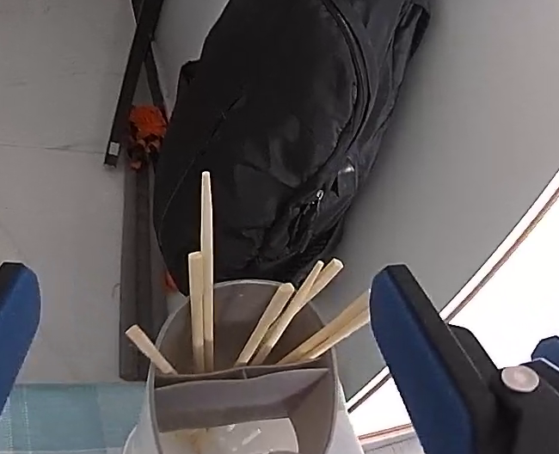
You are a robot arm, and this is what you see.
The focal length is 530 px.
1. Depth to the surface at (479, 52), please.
about 0.425 m
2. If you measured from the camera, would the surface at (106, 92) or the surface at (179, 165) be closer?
the surface at (179, 165)
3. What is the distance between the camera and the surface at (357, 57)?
about 0.422 m
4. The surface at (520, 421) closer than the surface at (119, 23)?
yep
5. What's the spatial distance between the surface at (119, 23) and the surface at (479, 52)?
about 1.525 m
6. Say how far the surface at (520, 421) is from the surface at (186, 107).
about 0.608 m
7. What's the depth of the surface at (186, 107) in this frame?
about 0.634 m
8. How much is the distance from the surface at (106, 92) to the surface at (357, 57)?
about 1.107 m
